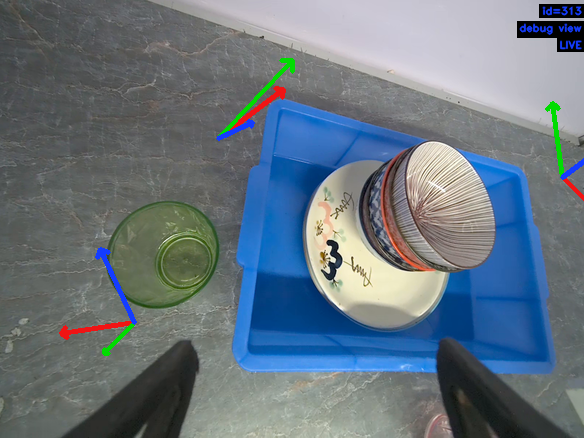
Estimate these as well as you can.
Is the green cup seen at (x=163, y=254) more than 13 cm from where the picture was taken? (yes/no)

yes

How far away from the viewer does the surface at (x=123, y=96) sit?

The surface at (x=123, y=96) sits about 33.2 cm away.

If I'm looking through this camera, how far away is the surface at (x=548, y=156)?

About 49.0 cm from the camera.

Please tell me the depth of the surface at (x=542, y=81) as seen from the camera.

43.8 cm, roughly.

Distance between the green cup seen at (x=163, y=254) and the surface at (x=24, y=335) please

My estimate is 13.4 cm.

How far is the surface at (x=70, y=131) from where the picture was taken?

It's about 31.0 cm away.

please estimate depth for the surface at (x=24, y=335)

26.1 cm from the camera.

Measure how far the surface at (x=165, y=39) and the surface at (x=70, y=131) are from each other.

Just about 17.2 cm.

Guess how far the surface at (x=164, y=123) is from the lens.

Roughly 33.5 cm from the viewpoint.

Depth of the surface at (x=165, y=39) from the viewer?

It's about 36.2 cm away.

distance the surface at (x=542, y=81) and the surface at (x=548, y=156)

approx 15.4 cm

